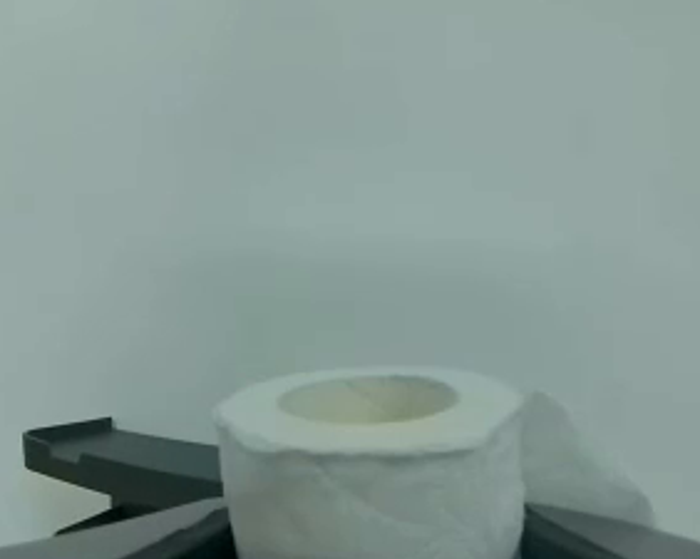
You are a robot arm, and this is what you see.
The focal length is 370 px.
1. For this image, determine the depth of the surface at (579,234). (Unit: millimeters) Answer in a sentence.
The surface at (579,234) has a depth from the camera of 257mm.
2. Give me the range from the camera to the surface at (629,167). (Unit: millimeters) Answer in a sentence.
Looking through the camera, the surface at (629,167) is about 263mm away.
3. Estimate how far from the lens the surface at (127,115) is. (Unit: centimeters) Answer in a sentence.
From the viewpoint of this photo, the surface at (127,115) is 32.8cm away.
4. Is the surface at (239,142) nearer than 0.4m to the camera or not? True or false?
true
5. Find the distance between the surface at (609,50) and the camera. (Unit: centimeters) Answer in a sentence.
The distance between the lens and the surface at (609,50) is 28.0cm.
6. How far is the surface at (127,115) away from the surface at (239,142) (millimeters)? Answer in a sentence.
Taking depth into account, the surface at (127,115) and the surface at (239,142) are 129mm apart.
